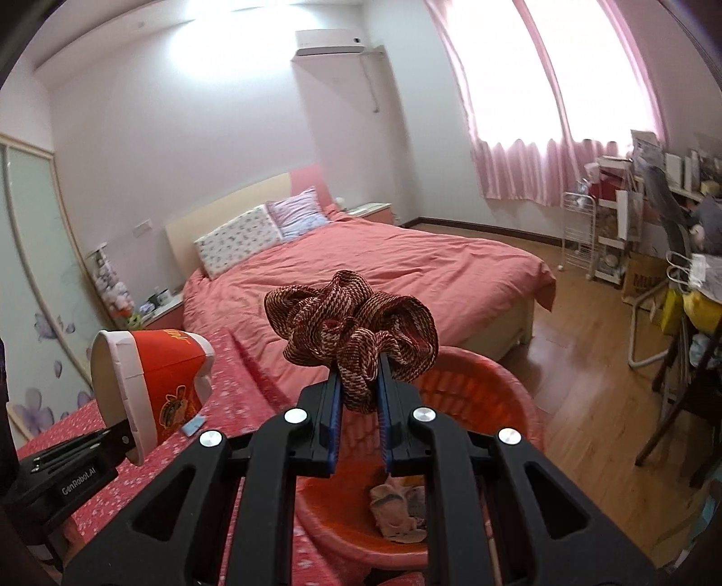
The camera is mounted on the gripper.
Prompt: What's the distance from my viewpoint to the bed at (384, 271) (m)? Round it. Format: JSON
Response: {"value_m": 1.2}

Prompt: Find which of the point at (308, 251) and the point at (441, 151) lies farther from the camera. Format: JSON
Response: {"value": "point at (441, 151)"}

Prompt: Find the orange plastic basket and give the pixel. Format: JSON
Response: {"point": [497, 401]}

Prompt: Find the depth of the point at (126, 283). I need it in m. Round it. Format: JSON
Response: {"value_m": 1.7}

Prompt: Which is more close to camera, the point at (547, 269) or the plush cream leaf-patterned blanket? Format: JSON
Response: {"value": null}

